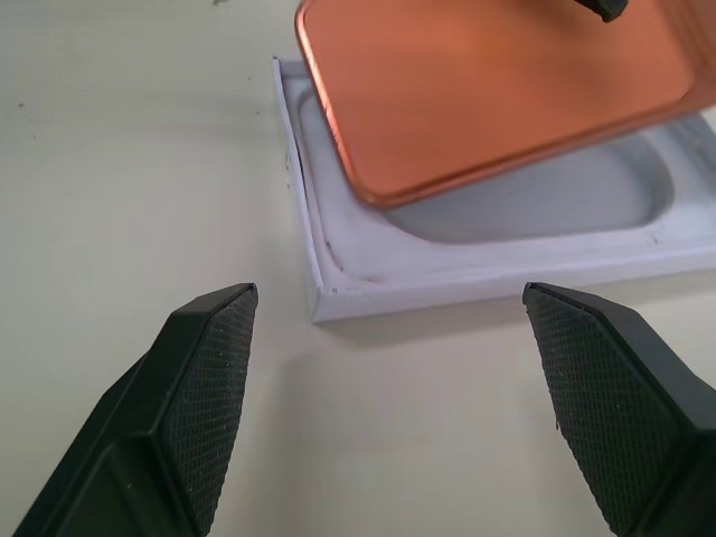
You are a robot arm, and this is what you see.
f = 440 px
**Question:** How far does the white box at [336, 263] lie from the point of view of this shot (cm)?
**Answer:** 14.1 cm.

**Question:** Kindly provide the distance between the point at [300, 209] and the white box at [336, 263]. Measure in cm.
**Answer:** 2.2 cm.

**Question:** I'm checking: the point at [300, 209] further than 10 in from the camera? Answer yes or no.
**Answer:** No.

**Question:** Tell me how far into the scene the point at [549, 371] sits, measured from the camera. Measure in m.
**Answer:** 0.090 m.

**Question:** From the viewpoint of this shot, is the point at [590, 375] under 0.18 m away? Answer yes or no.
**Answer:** Yes.

